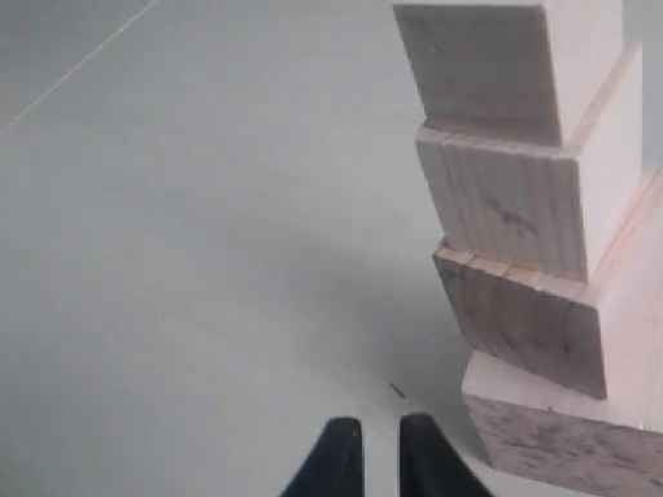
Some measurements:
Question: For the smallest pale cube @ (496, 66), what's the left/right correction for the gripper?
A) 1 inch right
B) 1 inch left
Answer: A) 1 inch right

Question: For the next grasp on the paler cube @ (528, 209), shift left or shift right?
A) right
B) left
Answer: A) right

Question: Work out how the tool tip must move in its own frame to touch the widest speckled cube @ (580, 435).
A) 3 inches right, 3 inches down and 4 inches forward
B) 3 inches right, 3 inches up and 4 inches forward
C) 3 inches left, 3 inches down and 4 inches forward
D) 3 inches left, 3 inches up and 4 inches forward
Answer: A) 3 inches right, 3 inches down and 4 inches forward

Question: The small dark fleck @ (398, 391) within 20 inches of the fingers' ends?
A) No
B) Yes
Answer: B) Yes

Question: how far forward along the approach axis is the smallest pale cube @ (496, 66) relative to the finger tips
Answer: 2 inches

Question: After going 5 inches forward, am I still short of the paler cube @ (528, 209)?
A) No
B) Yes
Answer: A) No

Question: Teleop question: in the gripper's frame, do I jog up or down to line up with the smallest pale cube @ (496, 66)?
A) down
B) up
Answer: B) up

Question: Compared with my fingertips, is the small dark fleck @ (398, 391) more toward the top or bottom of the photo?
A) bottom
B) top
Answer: B) top

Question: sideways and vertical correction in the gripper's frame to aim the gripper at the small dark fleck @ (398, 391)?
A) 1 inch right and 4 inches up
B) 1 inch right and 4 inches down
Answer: B) 1 inch right and 4 inches down

